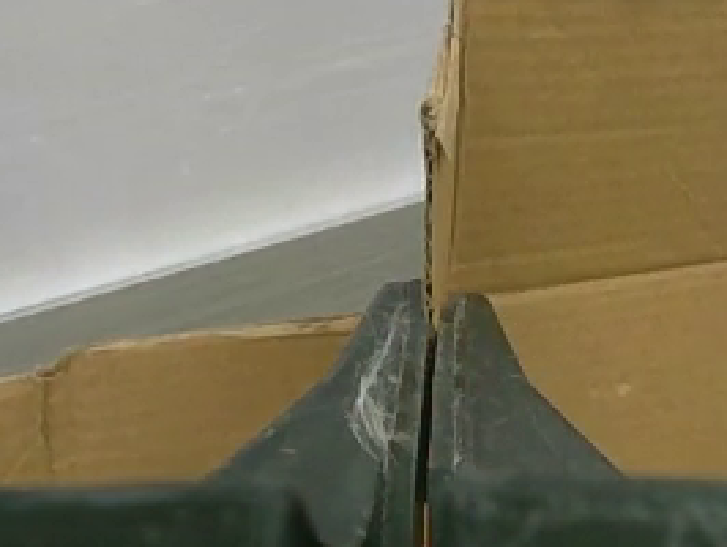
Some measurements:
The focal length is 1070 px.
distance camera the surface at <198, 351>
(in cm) 19.2 centimeters
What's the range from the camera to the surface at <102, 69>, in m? 0.547 meters
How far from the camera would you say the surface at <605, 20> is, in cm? 17.1 centimeters
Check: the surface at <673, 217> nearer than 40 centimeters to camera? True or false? true
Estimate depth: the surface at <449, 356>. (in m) 0.118 meters
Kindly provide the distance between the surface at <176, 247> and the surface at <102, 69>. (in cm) 11.6 centimeters
